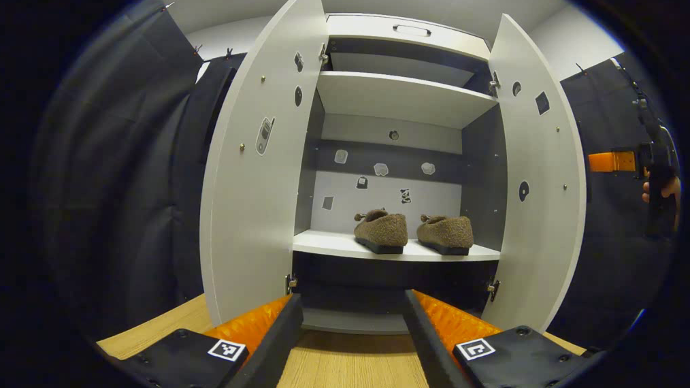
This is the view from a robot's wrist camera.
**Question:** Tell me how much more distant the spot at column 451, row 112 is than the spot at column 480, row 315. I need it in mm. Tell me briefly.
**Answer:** It's 138 mm farther away.

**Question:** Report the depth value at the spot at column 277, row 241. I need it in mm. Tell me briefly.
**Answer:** The depth is 354 mm.

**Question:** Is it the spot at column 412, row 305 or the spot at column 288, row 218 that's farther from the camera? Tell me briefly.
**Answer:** The spot at column 288, row 218 is the farther one.

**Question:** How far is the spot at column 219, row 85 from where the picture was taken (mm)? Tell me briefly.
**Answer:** Roughly 885 mm from the viewpoint.

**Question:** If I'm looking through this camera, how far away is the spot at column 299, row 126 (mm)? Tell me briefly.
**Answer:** I'd estimate 404 mm.

